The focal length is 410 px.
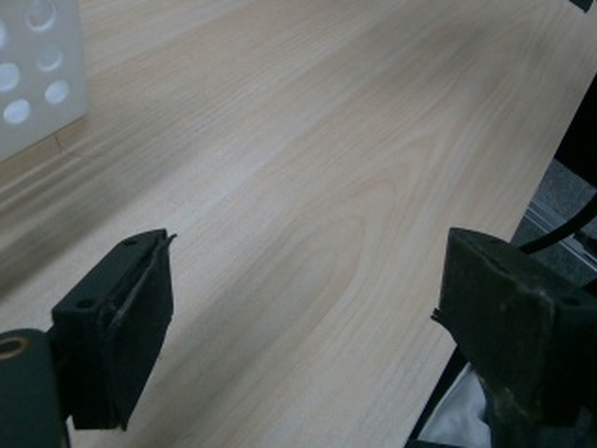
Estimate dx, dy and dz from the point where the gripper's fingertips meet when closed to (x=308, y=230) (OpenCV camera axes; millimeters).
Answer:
(1, -5, 56)

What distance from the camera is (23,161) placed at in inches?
5.63

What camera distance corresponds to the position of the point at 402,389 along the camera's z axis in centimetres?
15.1

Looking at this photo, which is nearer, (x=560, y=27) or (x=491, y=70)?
(x=491, y=70)

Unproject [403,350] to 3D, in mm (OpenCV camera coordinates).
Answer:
(40, 49, 159)

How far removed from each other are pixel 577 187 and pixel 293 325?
1365mm

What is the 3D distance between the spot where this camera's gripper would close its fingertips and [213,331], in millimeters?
50

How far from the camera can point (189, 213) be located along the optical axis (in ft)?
0.51

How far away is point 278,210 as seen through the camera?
17.0cm

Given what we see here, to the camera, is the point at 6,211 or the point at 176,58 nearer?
the point at 6,211

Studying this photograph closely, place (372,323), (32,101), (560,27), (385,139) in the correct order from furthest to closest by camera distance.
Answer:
1. (560,27)
2. (385,139)
3. (372,323)
4. (32,101)

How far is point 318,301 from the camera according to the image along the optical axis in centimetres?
15.6

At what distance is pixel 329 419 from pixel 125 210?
10.4cm

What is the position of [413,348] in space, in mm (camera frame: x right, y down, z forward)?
(44, 48, 160)

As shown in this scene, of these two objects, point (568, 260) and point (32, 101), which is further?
point (568, 260)

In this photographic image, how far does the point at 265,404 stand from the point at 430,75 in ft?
0.69

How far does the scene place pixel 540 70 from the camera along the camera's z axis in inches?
11.58

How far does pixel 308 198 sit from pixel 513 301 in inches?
4.38

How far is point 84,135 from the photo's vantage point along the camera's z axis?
0.16 m

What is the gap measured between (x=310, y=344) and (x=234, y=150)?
0.09 meters

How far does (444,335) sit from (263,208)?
90mm

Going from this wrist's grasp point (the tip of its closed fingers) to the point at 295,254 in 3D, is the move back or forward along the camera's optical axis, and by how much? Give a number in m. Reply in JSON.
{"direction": "forward", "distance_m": 0.048}

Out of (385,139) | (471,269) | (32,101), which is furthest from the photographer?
(385,139)

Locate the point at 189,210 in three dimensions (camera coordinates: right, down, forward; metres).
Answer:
(-0.043, -0.005, 0.156)

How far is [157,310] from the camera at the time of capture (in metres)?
0.08

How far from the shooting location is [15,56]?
11.2 centimetres

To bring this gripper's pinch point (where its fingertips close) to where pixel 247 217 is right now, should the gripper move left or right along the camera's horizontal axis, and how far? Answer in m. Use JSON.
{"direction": "left", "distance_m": 0.024}
